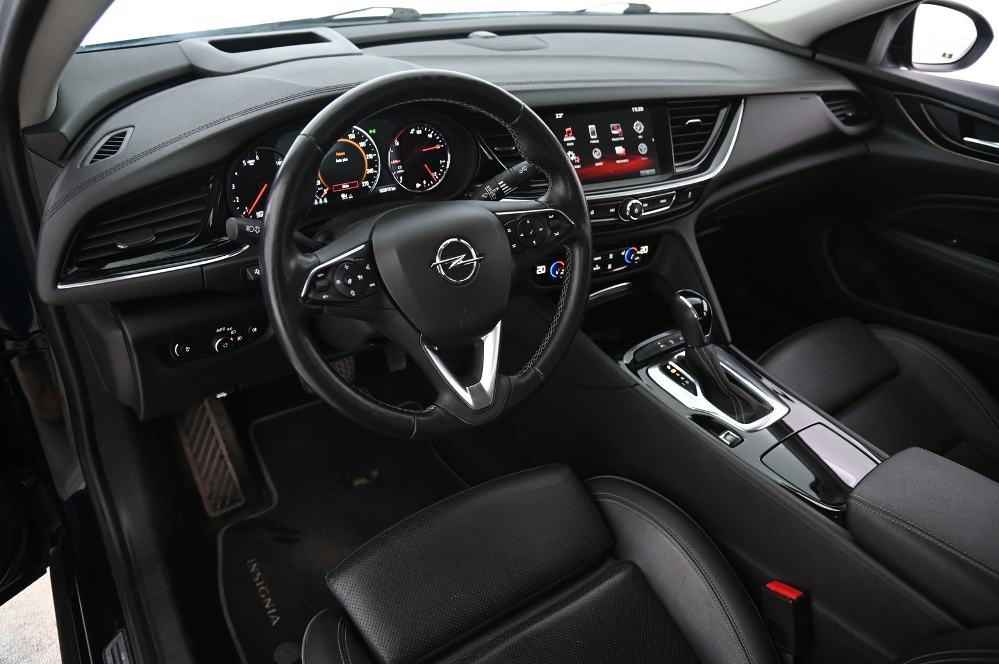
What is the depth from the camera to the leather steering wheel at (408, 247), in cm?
69.8
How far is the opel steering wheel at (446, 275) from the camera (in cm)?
69.8
